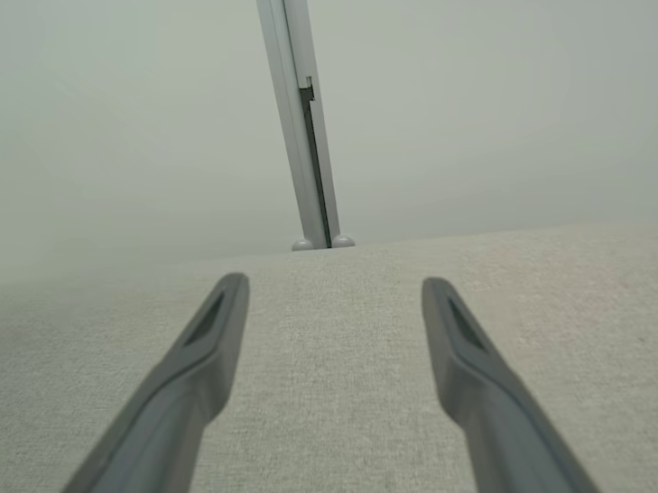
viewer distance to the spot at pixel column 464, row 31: 59.6 centimetres
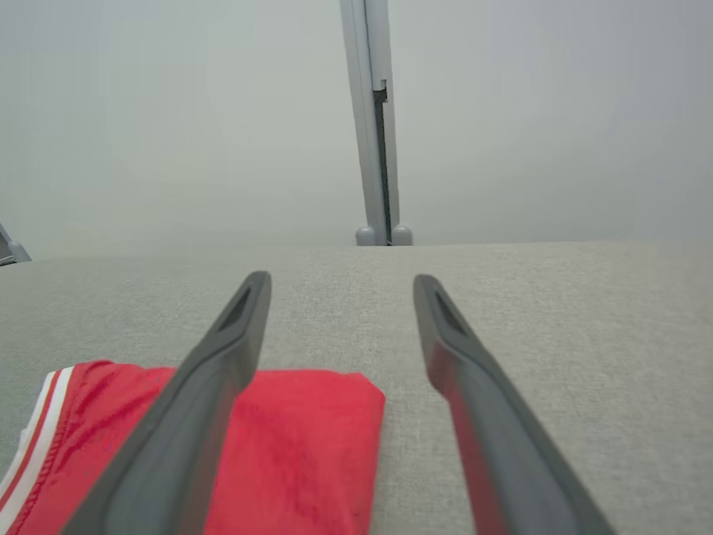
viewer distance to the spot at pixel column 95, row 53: 61.5 centimetres
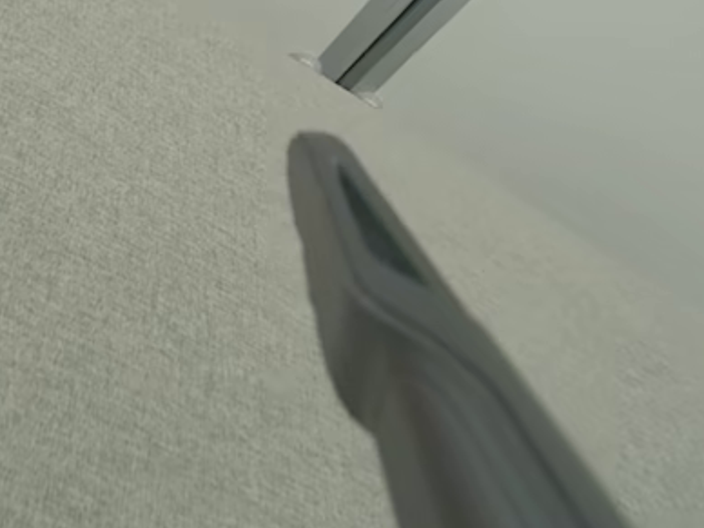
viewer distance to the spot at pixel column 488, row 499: 7.1 centimetres
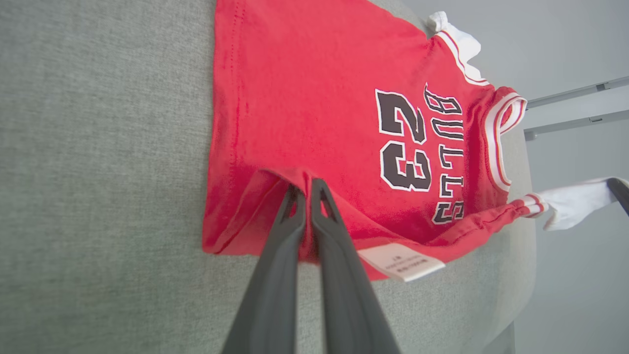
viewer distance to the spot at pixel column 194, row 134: 13.4 centimetres
